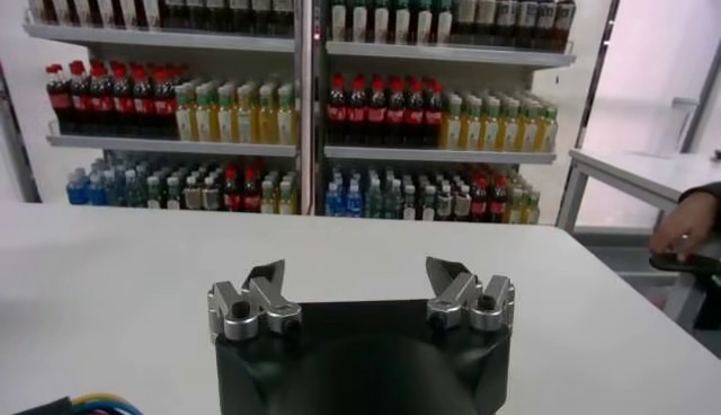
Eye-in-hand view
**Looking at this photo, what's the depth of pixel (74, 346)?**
32.5 cm

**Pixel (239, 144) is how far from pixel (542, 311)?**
120.4 cm

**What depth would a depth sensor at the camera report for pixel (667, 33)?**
185.4 cm

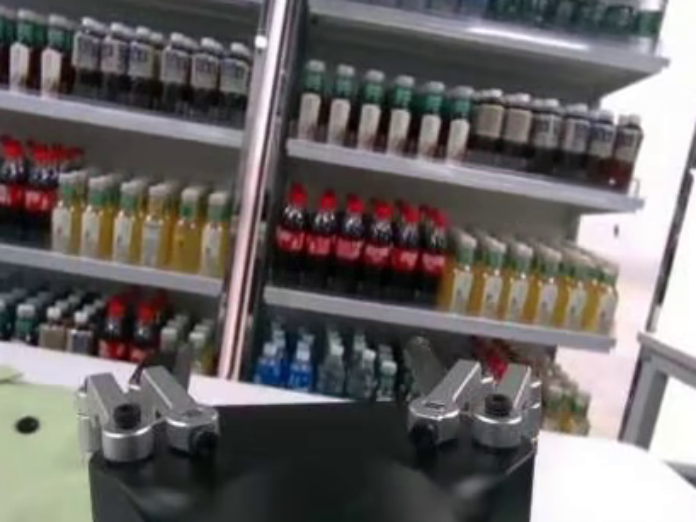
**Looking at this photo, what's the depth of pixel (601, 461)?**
52.5 cm

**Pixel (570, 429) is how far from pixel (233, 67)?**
122.6 cm

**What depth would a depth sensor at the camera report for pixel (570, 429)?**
144.8 cm

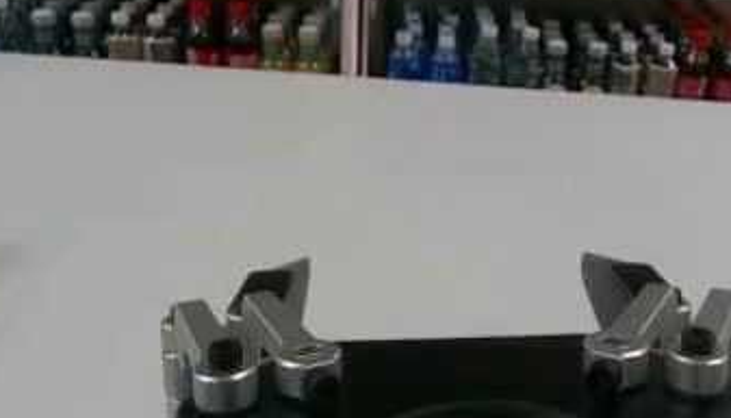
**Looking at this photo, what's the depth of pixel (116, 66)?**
58.3 cm

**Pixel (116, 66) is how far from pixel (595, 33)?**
111.8 cm

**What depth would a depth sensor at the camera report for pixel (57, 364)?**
30.2 cm

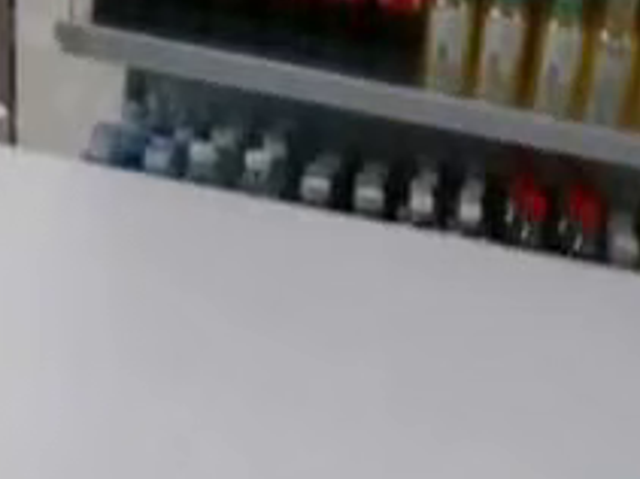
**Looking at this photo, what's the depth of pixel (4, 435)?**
33.6 cm

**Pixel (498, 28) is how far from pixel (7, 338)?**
103.0 cm

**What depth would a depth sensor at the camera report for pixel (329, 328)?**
43.3 cm

